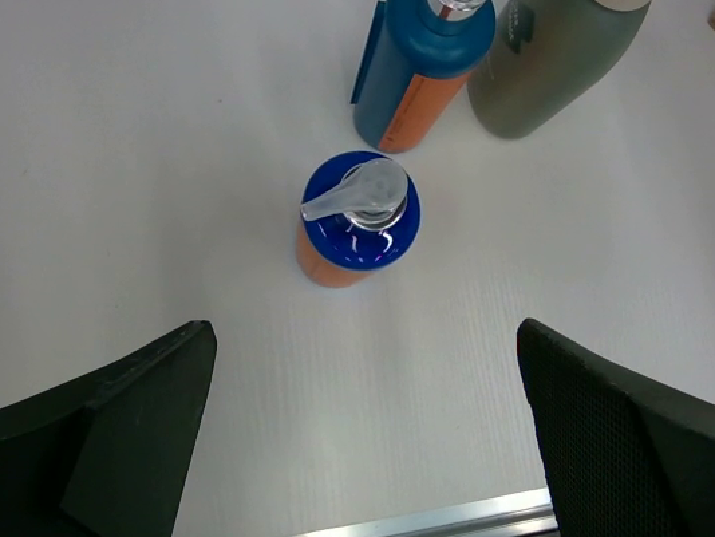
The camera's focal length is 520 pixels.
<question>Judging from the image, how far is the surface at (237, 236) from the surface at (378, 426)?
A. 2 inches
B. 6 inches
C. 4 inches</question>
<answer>B</answer>
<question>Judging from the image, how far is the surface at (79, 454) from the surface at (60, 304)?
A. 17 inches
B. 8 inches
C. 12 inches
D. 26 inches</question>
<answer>C</answer>
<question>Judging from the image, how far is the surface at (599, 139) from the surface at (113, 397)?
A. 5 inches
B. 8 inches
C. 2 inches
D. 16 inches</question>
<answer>D</answer>
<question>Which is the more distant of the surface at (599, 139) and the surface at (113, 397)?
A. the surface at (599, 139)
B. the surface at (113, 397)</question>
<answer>A</answer>
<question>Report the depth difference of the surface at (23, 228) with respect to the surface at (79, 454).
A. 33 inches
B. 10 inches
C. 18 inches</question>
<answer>B</answer>
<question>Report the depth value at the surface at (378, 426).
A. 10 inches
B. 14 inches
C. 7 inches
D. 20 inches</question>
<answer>B</answer>
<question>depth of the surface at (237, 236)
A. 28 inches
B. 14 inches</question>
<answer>B</answer>
